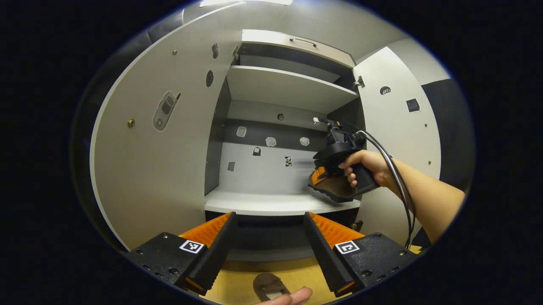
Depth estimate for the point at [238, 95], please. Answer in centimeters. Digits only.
50.5
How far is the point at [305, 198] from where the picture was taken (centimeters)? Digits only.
42.3
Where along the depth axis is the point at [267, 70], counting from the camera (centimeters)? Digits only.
34.6
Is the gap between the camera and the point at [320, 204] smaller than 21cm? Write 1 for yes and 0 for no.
0
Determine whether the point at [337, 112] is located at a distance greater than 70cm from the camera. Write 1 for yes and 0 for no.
0
